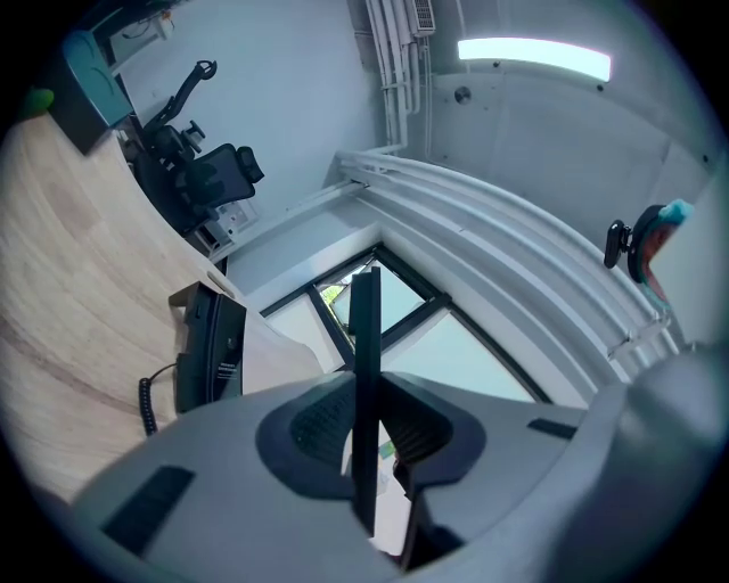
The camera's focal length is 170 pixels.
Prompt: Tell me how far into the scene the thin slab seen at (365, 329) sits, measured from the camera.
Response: 10.6 cm

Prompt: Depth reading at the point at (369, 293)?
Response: 11.4 cm

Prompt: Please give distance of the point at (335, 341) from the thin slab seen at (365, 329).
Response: 120.4 cm

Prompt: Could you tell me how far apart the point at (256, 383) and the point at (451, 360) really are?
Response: 115.1 cm

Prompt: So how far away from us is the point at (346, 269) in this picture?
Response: 167.3 cm

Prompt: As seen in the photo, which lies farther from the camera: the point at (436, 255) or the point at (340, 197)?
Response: The point at (340, 197)

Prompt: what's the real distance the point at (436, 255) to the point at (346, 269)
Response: 85.3 cm

